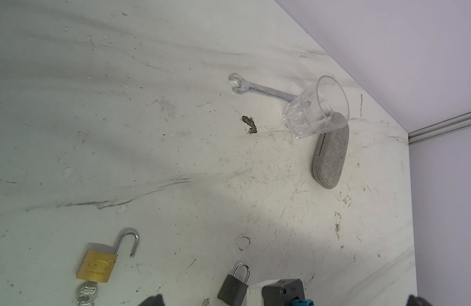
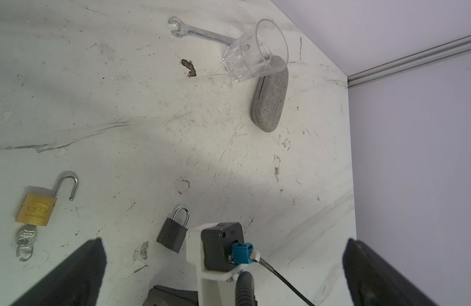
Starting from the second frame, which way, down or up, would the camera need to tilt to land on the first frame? Up.
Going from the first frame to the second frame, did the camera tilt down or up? Down.
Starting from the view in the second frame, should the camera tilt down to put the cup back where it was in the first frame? No.
